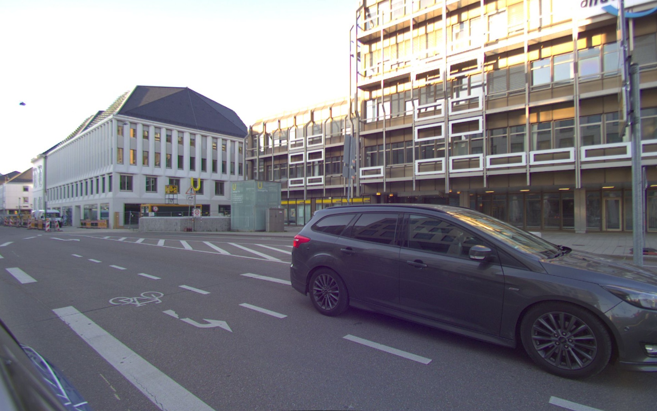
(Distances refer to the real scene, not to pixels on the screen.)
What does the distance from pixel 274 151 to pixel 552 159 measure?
91.3 ft

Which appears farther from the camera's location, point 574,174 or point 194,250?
point 574,174

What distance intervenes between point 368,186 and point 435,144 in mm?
6498

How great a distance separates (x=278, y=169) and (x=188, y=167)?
540 inches

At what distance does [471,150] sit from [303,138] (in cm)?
1759

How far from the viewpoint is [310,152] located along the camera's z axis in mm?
35460

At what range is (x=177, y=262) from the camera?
31.4 feet

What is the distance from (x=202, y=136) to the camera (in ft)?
160

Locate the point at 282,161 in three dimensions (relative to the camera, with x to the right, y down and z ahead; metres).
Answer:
(-4.76, -4.77, 39.58)

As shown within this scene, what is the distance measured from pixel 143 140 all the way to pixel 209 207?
12.2 metres

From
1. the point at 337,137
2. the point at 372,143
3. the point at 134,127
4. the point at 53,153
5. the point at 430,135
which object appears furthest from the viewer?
the point at 53,153

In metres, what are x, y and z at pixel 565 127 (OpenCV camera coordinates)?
(15.00, -4.65, 21.19)

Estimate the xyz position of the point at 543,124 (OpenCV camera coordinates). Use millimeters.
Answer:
(14483, -5090, 22422)

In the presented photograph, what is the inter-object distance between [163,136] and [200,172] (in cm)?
665

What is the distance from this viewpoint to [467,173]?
23.5 m

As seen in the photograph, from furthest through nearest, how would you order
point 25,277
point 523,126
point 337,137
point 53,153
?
point 53,153, point 337,137, point 523,126, point 25,277

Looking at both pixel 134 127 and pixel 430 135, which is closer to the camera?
pixel 430 135

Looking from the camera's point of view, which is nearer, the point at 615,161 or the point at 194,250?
the point at 194,250

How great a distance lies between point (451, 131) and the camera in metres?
24.3

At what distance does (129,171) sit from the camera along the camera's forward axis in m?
41.7

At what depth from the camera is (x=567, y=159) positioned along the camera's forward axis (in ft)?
65.8

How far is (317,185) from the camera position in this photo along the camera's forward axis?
1372 inches

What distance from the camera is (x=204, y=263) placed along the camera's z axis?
30.4ft
